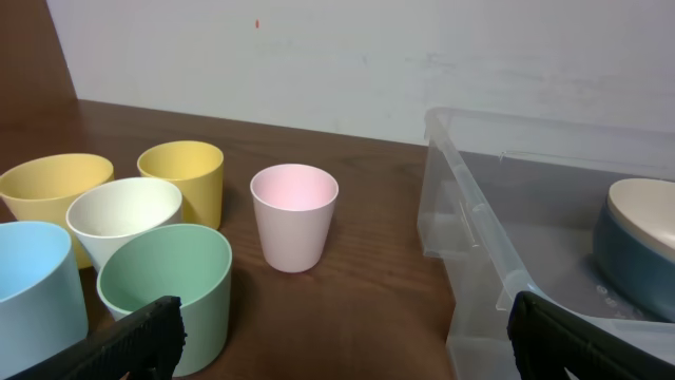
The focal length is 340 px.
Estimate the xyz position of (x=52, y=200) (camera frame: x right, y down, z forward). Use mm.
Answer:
(-219, 7, 258)

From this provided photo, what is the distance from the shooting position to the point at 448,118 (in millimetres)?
359

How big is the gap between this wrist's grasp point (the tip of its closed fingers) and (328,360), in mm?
189

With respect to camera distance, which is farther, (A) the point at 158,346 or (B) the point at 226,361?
(B) the point at 226,361

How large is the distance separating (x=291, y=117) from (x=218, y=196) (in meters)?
0.31

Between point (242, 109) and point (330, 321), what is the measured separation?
0.45 m

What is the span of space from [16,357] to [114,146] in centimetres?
37.6

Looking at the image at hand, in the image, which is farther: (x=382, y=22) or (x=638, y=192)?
(x=382, y=22)

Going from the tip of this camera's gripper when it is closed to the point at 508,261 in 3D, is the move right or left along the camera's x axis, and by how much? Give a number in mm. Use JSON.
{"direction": "right", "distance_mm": 84}

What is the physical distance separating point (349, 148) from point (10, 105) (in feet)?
1.81

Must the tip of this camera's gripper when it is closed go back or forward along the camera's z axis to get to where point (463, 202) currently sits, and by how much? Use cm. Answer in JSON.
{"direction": "forward", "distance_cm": 12.9}

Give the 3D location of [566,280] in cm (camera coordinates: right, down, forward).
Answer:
(23.6, 9.3, 35.2)

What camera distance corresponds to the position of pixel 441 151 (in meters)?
0.28

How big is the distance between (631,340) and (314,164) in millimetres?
428

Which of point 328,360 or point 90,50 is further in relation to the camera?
point 90,50

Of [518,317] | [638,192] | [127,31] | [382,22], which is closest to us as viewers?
[518,317]

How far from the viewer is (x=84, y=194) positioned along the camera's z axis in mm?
263

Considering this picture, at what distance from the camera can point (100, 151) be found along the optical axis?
492 mm

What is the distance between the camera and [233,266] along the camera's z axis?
33.1 cm

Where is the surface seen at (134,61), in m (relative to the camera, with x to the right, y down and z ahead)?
(-0.364, -0.229, 0.601)

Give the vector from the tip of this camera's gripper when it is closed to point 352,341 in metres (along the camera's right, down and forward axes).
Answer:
(0.011, 0.087, 0.179)

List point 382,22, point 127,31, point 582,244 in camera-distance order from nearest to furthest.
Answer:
point 582,244 → point 382,22 → point 127,31

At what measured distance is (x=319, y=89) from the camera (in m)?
0.58

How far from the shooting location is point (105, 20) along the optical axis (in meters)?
0.57

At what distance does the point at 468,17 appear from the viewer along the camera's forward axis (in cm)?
50.0

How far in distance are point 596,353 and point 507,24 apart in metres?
0.55

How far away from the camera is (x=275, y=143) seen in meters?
0.57
